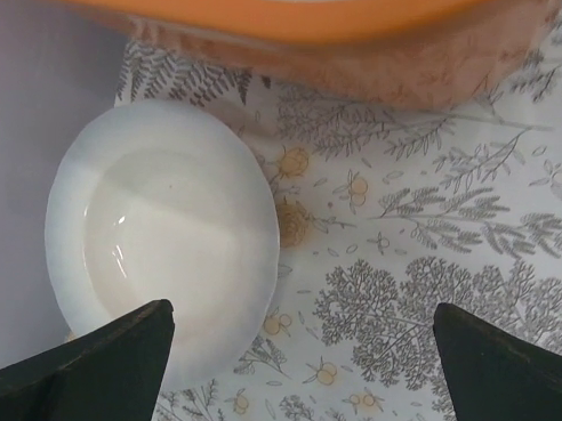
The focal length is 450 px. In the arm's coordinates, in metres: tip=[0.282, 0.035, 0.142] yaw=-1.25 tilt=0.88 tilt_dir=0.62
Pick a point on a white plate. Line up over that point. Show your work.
White plate: at (162, 211)
Spot straight below the gripper: (376, 280)
Offset right in the picture ≈ -0.146 m
Offset up in the picture ≈ 0.042 m
Picture right, in the arm's axes = (cos(yaw), sin(yaw)) = (cos(-1.25), sin(-1.25)) = (0.315, -0.949)
Picture up, in the arm's axes = (-sin(yaw), cos(yaw)) = (0.949, 0.315)
Move = offset right × picture right + offset up × picture up = -0.146 × (0.315, -0.949) + 0.042 × (0.949, 0.315) = (-0.006, 0.152) m
New position = tip + move = (0.282, 0.035) + (-0.006, 0.152) = (0.276, 0.187) m
Length of the move = √((-0.006)² + 0.152²) = 0.152 m
Lined up before moving (within 0.02 m)? 0.152 ≥ 0.02, so no
